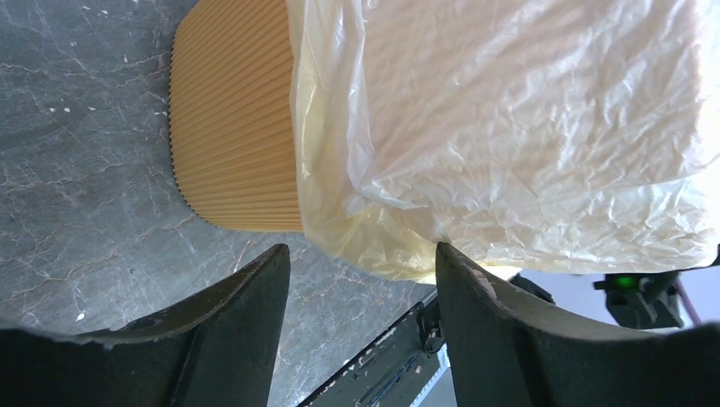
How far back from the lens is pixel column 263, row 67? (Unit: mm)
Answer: 187 millimetres
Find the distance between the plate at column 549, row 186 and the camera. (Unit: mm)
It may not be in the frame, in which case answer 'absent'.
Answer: absent
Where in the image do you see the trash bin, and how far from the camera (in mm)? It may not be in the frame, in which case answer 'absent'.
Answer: column 233, row 127, 211 millimetres
